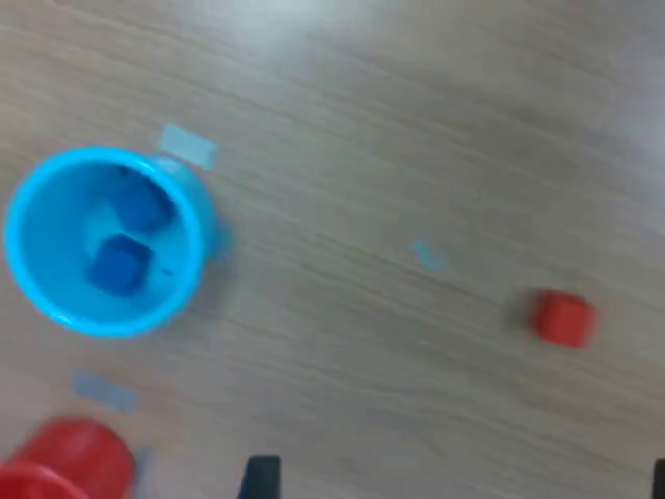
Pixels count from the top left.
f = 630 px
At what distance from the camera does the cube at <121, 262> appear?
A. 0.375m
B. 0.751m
A
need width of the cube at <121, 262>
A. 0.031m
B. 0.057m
A
